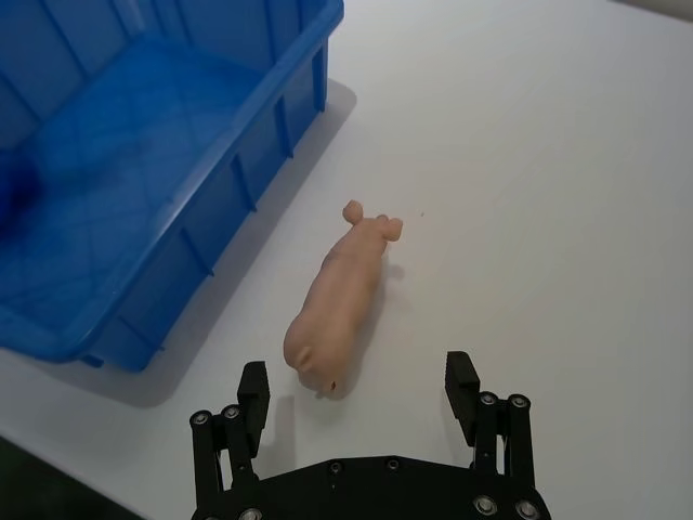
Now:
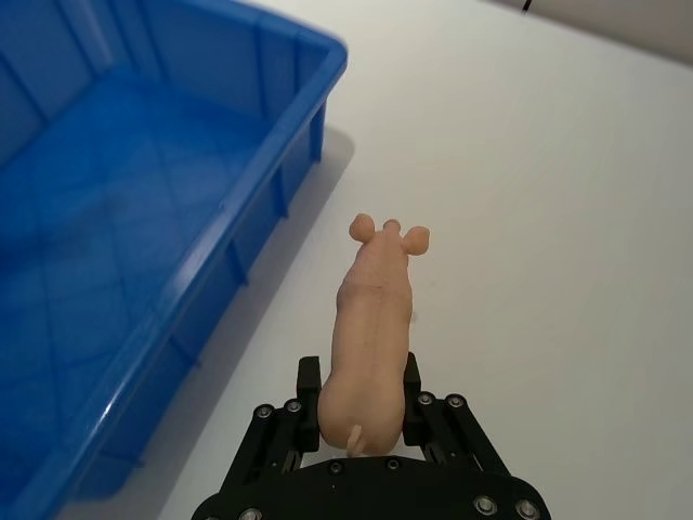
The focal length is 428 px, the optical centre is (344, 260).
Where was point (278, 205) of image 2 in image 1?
[284, 145]
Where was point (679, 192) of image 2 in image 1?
[672, 140]
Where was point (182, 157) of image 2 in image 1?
[202, 108]
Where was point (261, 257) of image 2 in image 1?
[268, 191]
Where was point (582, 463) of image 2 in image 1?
[552, 371]
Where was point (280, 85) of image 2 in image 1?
[288, 39]
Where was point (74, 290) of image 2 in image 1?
[107, 215]
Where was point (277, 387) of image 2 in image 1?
[277, 297]
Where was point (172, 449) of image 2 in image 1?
[185, 342]
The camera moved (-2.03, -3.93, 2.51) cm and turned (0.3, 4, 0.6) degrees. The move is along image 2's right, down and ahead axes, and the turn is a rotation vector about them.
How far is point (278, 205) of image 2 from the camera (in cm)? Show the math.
In image 1: (284, 145)
Lens distortion: small
Corrected for the turn = (284, 145) rotated by (-0.3, -4, -0.6) degrees = (252, 147)
Disparity in y = 147 - 205 = -58 px
Pixels from centre = 147 - 260 = -113 px
Depth = (focal length × move down - pixels from centre × move ahead) / disparity = (428 × (-3.93) - (-113) × 2.51) / (-58) = (-1682.04 - (-283.63)) / (-58) = -1398.41 / (-58) = 24.1 cm
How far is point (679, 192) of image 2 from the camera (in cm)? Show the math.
In image 1: (672, 140)
Lens distortion: small
Corrected for the turn = (672, 140) rotated by (-0.3, -4, -0.6) degrees = (625, 145)
Disparity in x = 625 - 679 = -54 px
Pixels from centre = 625 - 344 = 281 px
Depth = (focal length × move right - pixels from centre × move ahead) / disparity = (428 × (-2.03) - 281 × 2.51) / (-54) = (-868.84 - 705.31) / (-54) = -1574.15 / (-54) = 29.2 cm
